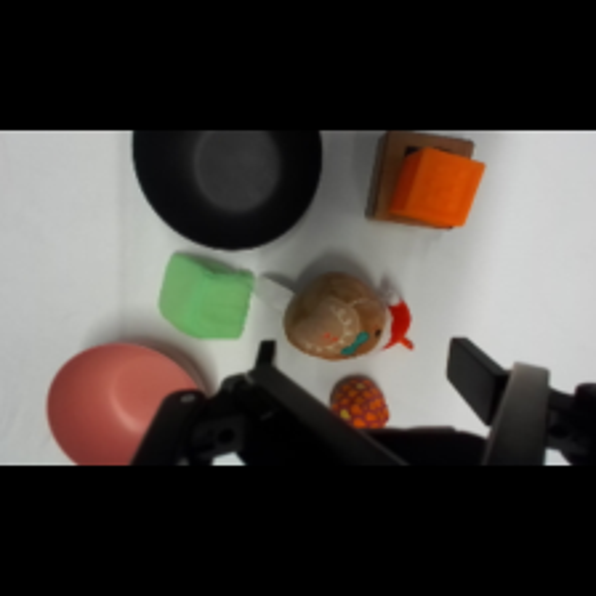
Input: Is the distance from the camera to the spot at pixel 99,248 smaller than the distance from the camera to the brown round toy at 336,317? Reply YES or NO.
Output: NO
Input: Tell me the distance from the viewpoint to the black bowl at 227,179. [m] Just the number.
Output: 0.358
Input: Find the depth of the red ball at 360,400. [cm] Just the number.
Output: 37.0
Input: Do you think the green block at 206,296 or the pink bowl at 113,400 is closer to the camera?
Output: green block
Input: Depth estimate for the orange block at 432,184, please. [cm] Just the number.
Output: 28.3
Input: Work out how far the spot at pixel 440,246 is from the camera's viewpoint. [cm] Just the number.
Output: 38.1
